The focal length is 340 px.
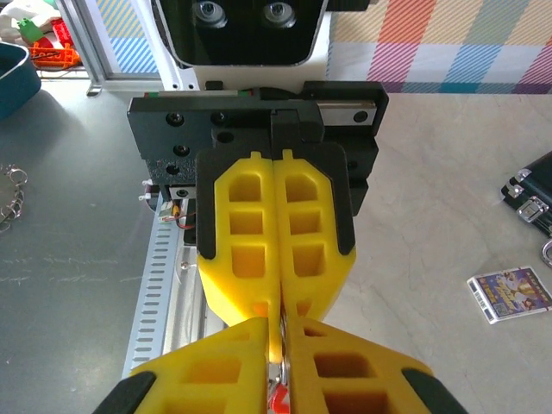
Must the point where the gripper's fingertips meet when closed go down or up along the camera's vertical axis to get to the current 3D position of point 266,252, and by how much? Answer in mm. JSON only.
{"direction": "up", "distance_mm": 21}

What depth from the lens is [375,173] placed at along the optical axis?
567mm

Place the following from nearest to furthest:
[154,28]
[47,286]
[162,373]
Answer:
[162,373] < [154,28] < [47,286]

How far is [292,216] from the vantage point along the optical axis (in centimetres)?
11.0

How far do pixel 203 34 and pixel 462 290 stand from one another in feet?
1.560

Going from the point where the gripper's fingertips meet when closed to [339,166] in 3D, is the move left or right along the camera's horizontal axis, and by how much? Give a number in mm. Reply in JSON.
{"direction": "right", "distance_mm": 22}

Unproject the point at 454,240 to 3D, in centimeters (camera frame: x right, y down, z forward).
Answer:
(26.8, 4.7, 49.6)

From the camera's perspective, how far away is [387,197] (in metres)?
0.539

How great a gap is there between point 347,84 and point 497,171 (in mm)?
569

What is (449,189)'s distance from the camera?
0.552m

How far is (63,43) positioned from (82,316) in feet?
2.136

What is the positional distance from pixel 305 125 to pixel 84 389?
400 millimetres

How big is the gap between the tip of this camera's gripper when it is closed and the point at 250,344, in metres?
0.020

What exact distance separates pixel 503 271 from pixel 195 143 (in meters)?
0.475

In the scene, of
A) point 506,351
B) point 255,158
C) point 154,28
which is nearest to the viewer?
point 255,158

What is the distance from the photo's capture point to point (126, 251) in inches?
18.42

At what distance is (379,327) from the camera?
1.373 feet

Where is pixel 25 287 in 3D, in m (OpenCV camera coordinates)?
(-0.317, 0.102, 0.431)

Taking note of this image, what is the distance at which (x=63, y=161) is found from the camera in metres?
0.559

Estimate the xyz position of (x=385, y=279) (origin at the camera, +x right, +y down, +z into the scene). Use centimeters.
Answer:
(15.4, 9.6, 45.6)

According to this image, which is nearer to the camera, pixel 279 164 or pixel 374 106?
pixel 279 164

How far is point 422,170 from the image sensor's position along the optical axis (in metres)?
0.575

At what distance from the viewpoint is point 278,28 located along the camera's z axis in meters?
0.096

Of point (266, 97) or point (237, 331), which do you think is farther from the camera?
point (266, 97)

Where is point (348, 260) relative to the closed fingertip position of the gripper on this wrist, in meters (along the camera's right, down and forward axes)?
(0.023, -0.019, 0.013)

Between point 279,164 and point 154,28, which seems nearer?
point 279,164

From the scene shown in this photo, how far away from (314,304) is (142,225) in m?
0.439
